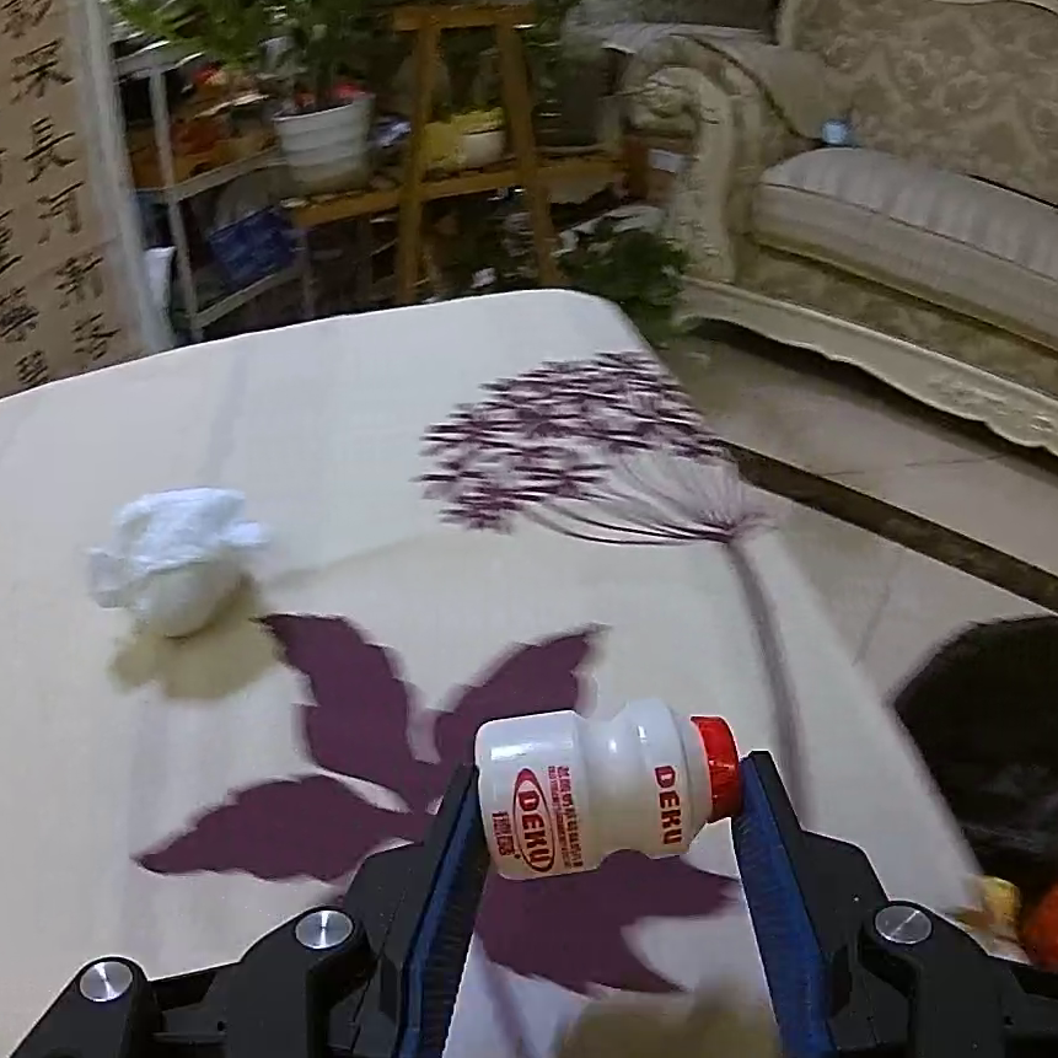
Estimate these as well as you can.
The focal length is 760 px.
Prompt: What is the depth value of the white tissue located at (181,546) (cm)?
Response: 18.1 centimeters.

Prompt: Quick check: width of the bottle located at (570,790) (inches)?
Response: 0.7 inches.

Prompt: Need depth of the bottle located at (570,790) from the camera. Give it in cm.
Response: 10.1 centimeters.

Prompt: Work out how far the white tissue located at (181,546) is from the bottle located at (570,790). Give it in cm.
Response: 14.3 centimeters.

